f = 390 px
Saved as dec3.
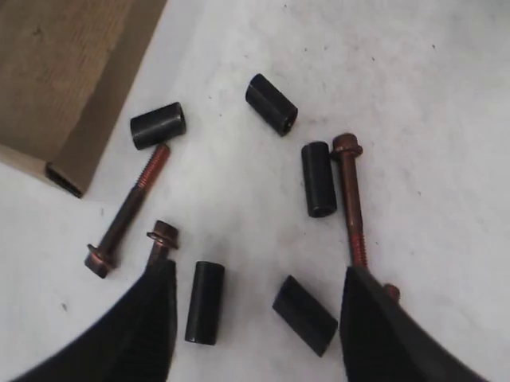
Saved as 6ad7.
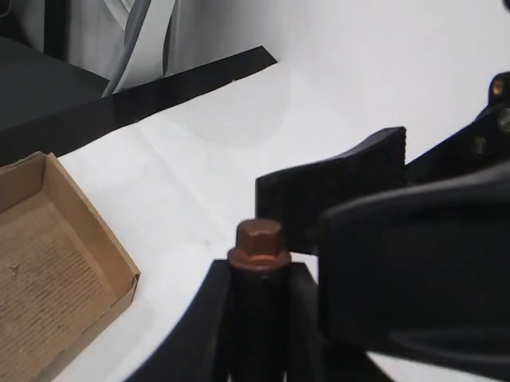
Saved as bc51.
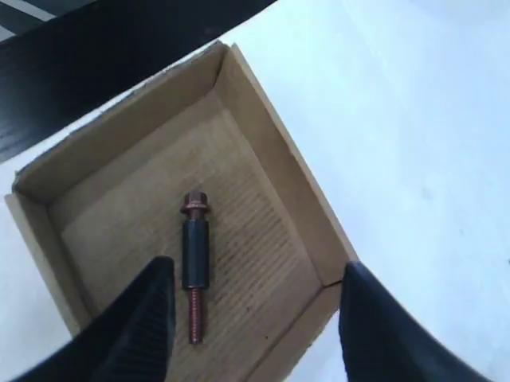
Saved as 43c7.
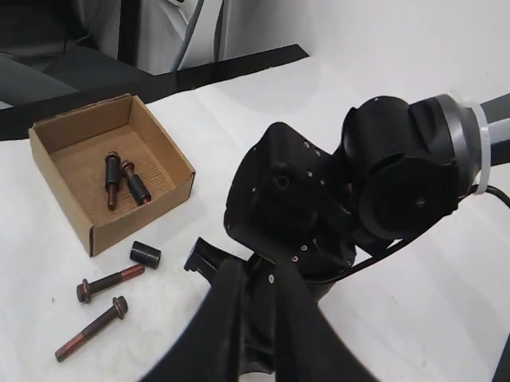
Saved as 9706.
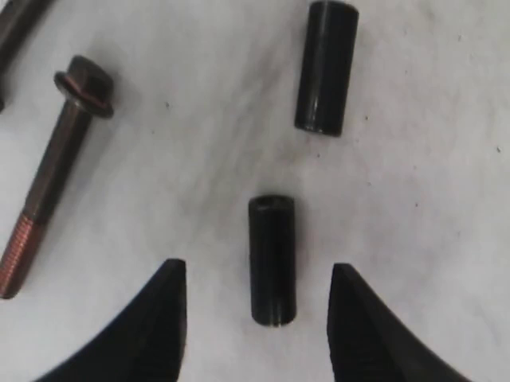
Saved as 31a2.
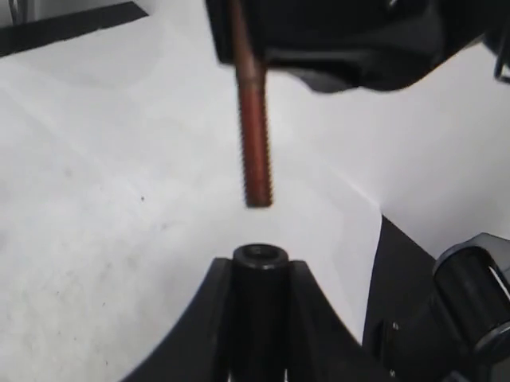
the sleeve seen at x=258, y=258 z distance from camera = 0.112 m
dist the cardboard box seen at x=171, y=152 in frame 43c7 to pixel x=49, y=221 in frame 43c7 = 0.155 m
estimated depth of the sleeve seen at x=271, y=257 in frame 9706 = 0.139 m
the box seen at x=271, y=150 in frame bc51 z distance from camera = 0.236 m
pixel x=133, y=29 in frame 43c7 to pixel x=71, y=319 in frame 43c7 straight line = 1.204 m
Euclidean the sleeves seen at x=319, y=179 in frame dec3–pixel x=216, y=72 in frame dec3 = 0.096 m
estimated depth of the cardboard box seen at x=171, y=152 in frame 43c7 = 0.493 m
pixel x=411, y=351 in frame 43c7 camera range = 0.430 m
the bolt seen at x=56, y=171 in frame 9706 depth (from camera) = 0.133 m
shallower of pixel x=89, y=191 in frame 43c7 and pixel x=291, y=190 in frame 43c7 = pixel x=291, y=190 in frame 43c7
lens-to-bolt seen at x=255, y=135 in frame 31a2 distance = 0.124 m
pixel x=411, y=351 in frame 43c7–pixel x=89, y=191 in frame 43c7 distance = 0.401 m
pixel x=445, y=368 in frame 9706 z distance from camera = 0.075 m
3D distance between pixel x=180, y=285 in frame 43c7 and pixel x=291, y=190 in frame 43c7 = 0.212 m
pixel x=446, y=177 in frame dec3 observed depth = 0.207 m
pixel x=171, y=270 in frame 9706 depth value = 0.106 m
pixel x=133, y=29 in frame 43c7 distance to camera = 1.353 m
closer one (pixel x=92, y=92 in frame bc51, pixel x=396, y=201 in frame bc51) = pixel x=92, y=92 in frame bc51
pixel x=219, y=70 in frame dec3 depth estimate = 0.243 m
